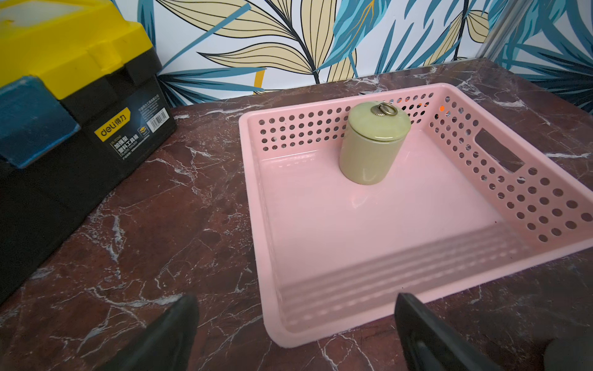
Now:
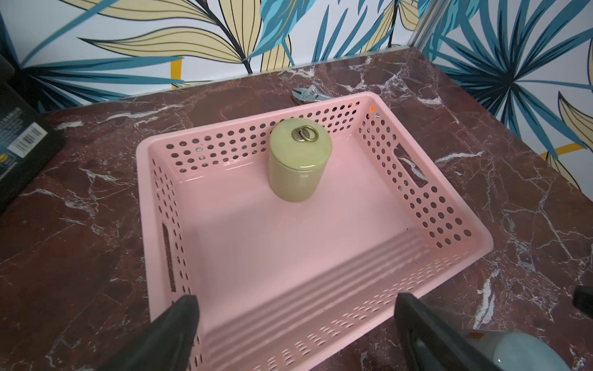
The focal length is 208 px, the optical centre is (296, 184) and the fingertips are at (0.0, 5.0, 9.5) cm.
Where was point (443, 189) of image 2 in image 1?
[548, 169]
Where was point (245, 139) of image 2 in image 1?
[321, 122]
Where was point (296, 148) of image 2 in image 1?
[375, 121]
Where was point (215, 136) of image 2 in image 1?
[297, 117]
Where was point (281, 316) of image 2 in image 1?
[350, 287]
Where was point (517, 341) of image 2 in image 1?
out of view
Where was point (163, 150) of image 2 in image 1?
[256, 125]
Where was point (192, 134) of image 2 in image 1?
[280, 111]
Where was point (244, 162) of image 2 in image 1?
[315, 148]
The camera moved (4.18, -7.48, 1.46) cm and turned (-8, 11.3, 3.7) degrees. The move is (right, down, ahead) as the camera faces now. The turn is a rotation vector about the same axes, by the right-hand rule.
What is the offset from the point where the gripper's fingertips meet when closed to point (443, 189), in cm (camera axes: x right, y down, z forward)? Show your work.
Same point in image 1: (548, 169)
Lens distortion: small
With the camera's turn undone = (548, 169) rotated by (8, -11.3, -3.7) degrees = (467, 132)
Parallax in y = 132 − 189 = -57 px
Pixels from centre = 132 − 184 = -52 px
Depth = (focal length × move down − pixels from centre × move ahead) ÷ parallax = (208 × (-7.48) − (-52) × 1.46) ÷ (-57) = (-1555.84 − (-75.92)) ÷ (-57) = -1479.92 ÷ (-57) = 26.0 cm
Right of the camera ≈ 18.5 cm
Down from the camera ≈ 0.5 cm
Offset = (right, down, depth) − fingertips = (18.5, 0.5, 26.0) − (0.0, 5.0, 9.5) = (18.5, -4.5, 16.5) cm
Would closing now pinch that exact spot? no
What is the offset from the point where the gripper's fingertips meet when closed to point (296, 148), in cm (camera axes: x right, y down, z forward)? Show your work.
Same point in image 1: (375, 121)
Lens distortion: small
With the camera's turn undone = (375, 121) rotated by (8, -11.3, -3.7) degrees = (329, 88)
Parallax in y = 88 − 148 = -60 px
Pixels from centre = 88 − 184 = -96 px
Depth = (focal length × move down − pixels from centre × move ahead) ÷ parallax = (208 × (-7.48) − (-96) × 1.46) ÷ (-60) = (-1555.84 − (-140.16)) ÷ (-60) = -1415.68 ÷ (-60) = 23.6 cm
Right of the camera ≈ 0.0 cm
Down from the camera ≈ -3.8 cm
Offset = (right, down, depth) − fingertips = (0.0, -3.8, 23.6) − (0.0, 5.0, 9.5) = (0.0, -8.8, 14.1) cm
Would closing now pinch that exact spot? no
